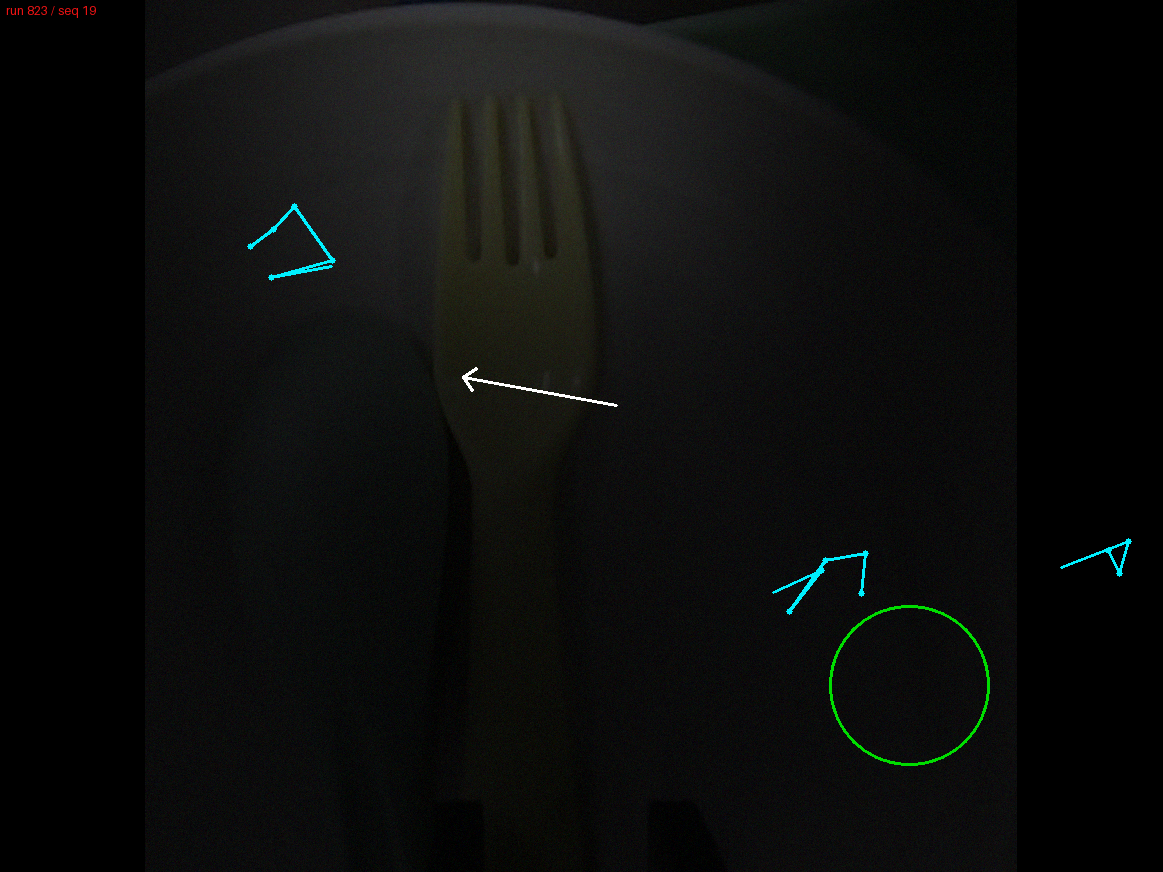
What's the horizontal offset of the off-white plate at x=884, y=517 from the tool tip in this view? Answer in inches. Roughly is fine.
Right by 2 inches.
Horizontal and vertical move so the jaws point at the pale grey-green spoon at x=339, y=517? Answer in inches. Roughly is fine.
Left by 1 inch, up by 2 inches.
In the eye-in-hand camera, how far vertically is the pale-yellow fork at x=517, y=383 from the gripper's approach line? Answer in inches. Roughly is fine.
Up by 3 inches.
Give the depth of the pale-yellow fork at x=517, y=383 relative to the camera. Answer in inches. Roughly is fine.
6 inches.
